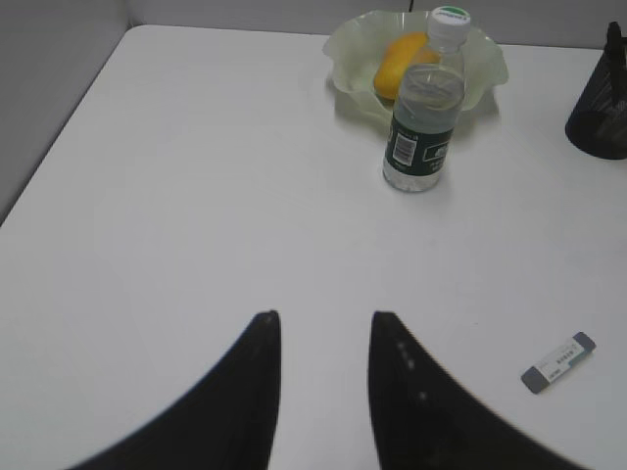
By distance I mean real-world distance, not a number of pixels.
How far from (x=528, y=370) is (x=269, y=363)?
32.4 cm

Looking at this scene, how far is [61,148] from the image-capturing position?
20.33 inches

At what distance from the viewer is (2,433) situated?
326mm

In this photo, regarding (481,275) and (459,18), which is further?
(481,275)

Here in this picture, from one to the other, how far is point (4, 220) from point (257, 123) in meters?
0.269

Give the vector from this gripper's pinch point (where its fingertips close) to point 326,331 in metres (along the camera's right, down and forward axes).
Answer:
(0.008, 0.056, 0.263)

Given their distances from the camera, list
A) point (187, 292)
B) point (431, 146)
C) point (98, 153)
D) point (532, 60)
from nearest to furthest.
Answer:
point (187, 292) → point (431, 146) → point (98, 153) → point (532, 60)

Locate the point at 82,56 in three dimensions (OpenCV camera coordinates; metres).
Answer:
(-0.270, -0.188, 0.569)

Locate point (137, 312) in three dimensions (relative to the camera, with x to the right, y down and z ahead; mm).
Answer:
(-142, 77, 390)

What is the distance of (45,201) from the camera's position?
46.5 centimetres

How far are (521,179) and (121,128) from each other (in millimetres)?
436

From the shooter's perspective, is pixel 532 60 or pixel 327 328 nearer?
pixel 327 328

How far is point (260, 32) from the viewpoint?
2.258 ft

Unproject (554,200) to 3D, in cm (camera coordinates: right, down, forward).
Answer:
(24.0, -1.7, 48.5)

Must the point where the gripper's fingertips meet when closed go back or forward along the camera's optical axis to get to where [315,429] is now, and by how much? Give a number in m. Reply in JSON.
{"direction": "forward", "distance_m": 0.214}

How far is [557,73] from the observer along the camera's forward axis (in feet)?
2.087

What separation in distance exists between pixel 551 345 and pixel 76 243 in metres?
0.409

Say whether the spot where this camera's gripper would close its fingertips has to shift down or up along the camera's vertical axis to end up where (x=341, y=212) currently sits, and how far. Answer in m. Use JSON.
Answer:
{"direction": "up", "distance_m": 0.039}

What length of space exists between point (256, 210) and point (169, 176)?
0.101 metres

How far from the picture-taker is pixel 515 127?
22.05 inches

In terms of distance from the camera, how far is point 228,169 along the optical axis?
503 millimetres

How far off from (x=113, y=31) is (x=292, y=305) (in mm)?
468

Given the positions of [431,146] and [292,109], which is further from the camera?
[292,109]

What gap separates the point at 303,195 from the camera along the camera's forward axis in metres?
0.481

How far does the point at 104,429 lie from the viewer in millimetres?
330

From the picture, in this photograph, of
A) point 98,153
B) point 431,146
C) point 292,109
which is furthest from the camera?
point 292,109

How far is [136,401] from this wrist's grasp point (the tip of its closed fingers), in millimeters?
275
